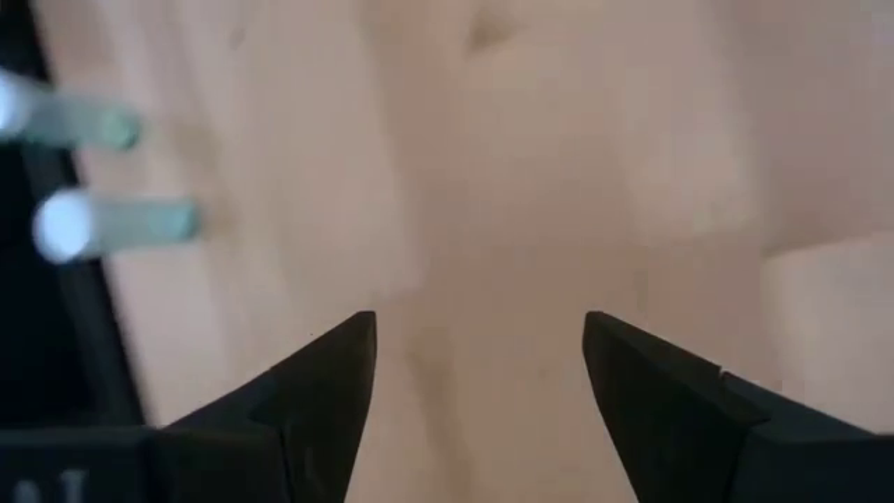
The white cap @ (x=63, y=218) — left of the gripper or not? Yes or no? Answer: yes
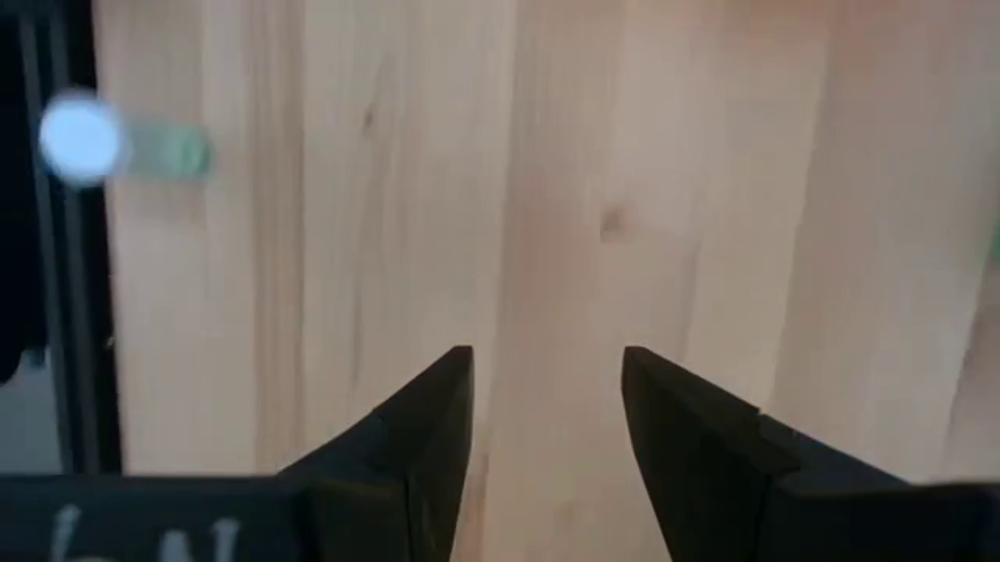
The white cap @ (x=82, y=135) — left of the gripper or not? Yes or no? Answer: yes
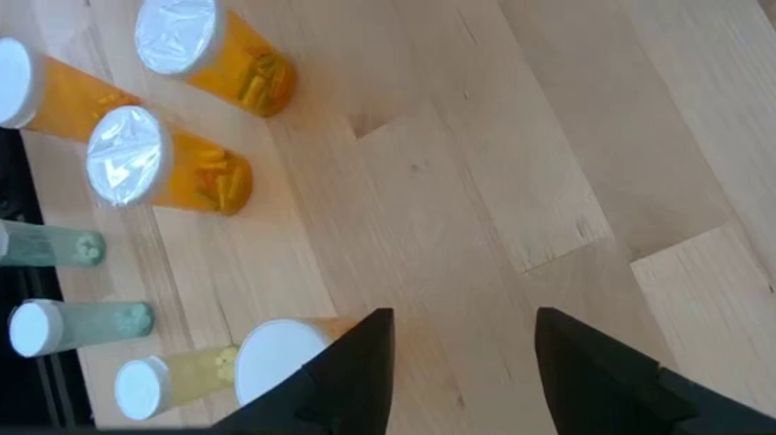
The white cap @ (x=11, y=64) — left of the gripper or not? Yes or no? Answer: yes
